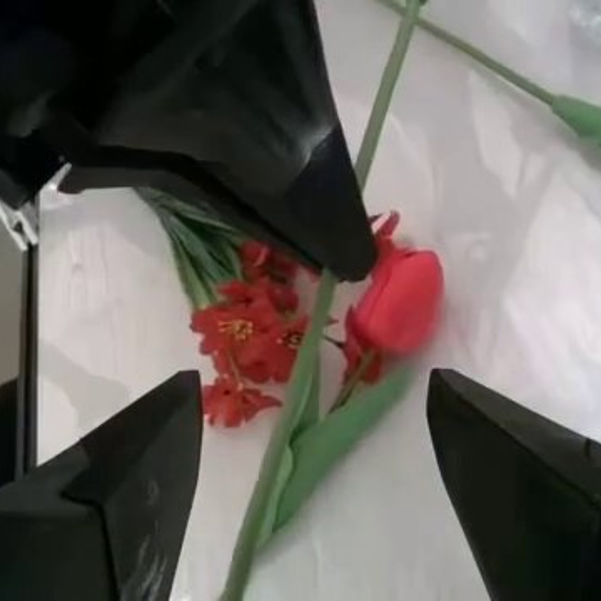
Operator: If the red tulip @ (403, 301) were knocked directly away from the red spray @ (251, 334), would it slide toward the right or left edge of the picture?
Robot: right
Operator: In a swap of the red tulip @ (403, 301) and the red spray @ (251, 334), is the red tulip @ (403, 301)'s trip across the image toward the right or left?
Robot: left
